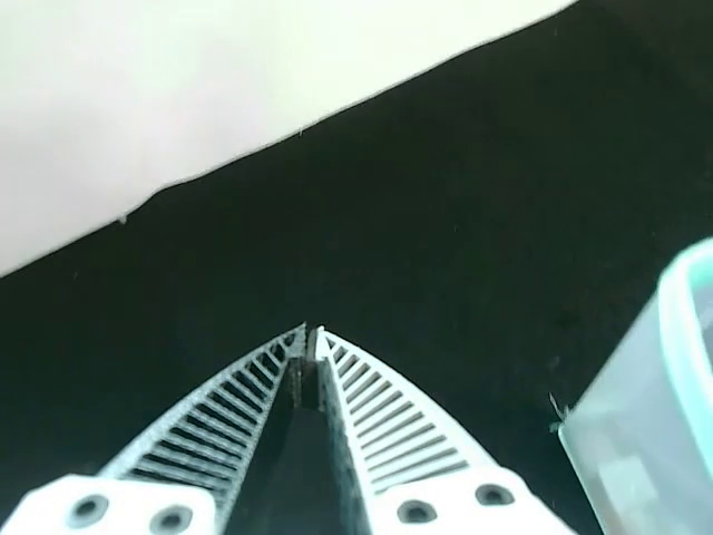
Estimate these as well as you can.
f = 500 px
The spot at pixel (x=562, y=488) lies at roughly 10.8 in from the camera.
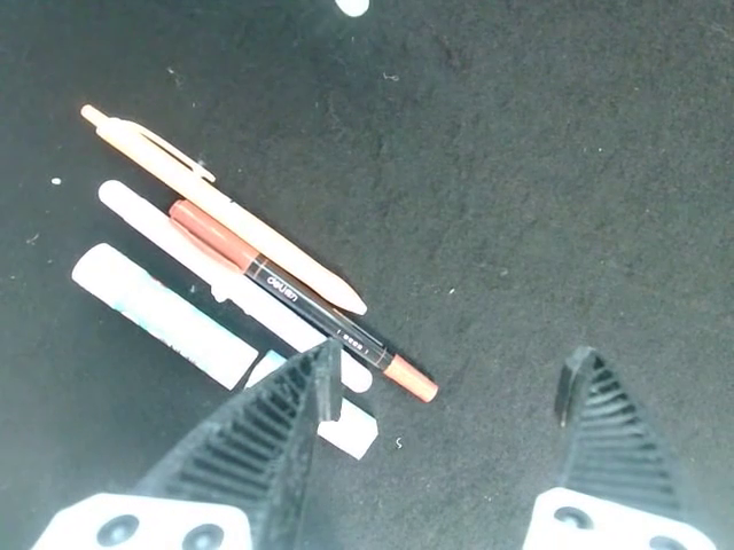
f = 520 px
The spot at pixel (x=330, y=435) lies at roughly 9.5 in from the camera.
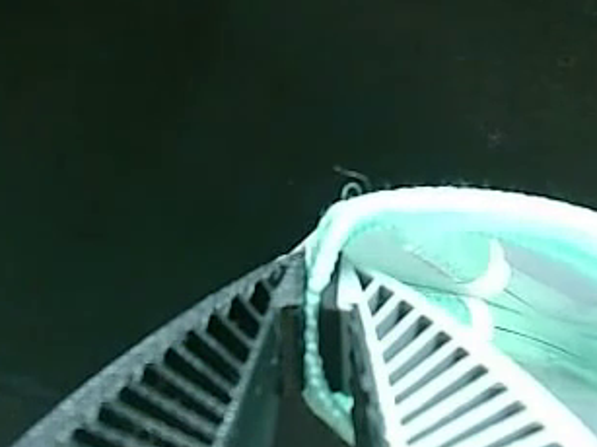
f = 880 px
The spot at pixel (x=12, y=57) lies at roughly 11.1 in from the camera.
